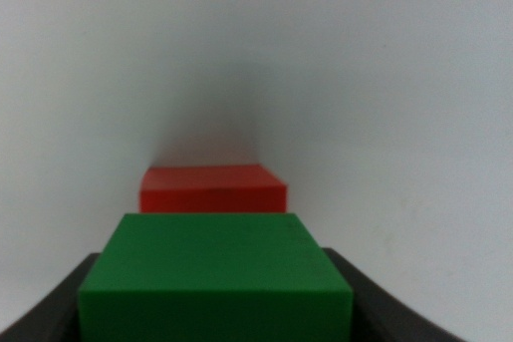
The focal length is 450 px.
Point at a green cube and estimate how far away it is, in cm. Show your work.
Pixel: (210, 285)
Endpoints: (81, 286), (348, 286)
Size in the image = 348 − 81 = 267 px
True size ≈ 5.4 cm
Distance = focal length × true size / size in the image = 450 × 5.4 / 267 = 9.1 cm
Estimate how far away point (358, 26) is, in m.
0.189
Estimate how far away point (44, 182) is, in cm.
19.1
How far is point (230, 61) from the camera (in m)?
0.189
